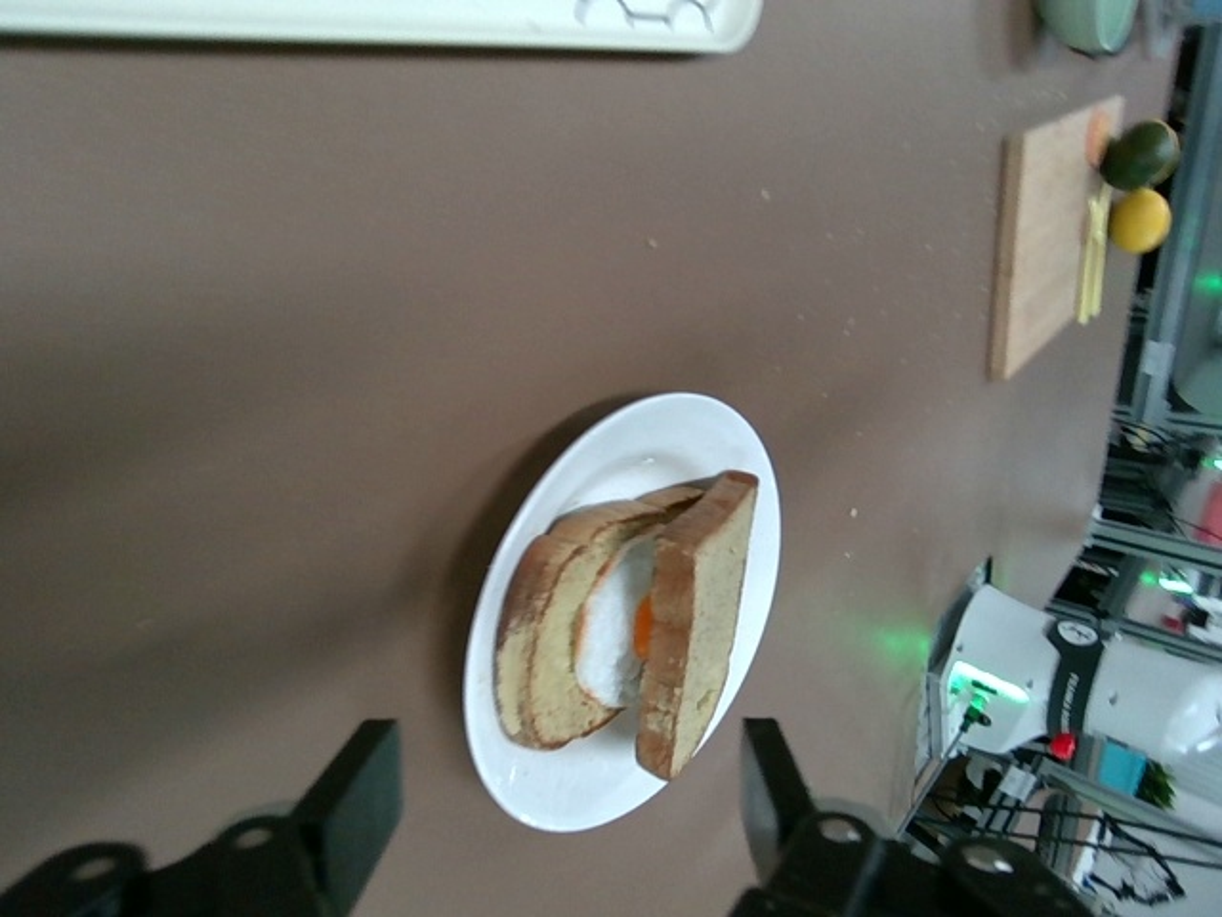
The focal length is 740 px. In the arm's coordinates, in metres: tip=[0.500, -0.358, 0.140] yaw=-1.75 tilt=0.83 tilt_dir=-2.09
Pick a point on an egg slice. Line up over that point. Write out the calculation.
Egg slice: pixel (611, 631)
Where the gripper would land: (288, 552)
Offset right in the image ≈ 0.124 m
Offset up in the image ≈ -0.073 m
Image right, in the arm's axes = (cos(yaw), sin(yaw)) = (cos(-1.75), sin(-1.75)) = (-0.178, -0.984)
Image up, in the arm's axes = (-sin(yaw), cos(yaw)) = (0.984, -0.178)
Move = offset right · image right + offset up · image up = 0.124 · (-0.178, -0.984) + (-0.073) · (0.984, -0.178) = (-0.094, -0.109) m
New position = tip + move = (0.500, -0.358) + (-0.094, -0.109) = (0.406, -0.467) m
Length of the move = √((-0.094)² + (-0.109)²) = 0.144 m
Lined up already (within 0.02 m)? 0.144 ≥ 0.02, so no
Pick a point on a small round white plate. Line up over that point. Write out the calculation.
Small round white plate: pixel (556, 786)
Where the gripper would land: (288, 552)
Offset right in the image ≈ 0.094 m
Offset up in the image ≈ -0.150 m
Image right, in the arm's axes = (cos(yaw), sin(yaw)) = (cos(-1.75), sin(-1.75)) = (-0.178, -0.984)
Image up, in the arm's axes = (-sin(yaw), cos(yaw)) = (0.984, -0.178)
Move = offset right · image right + offset up · image up = 0.094 · (-0.178, -0.984) + (-0.150) · (0.984, -0.178) = (-0.164, -0.066) m
New position = tip + move = (0.500, -0.358) + (-0.164, -0.066) = (0.336, -0.424) m
Length of the move = √((-0.164)² + (-0.066)²) = 0.177 m
Lined up already (within 0.02 m)? 0.177 ≥ 0.02, so no
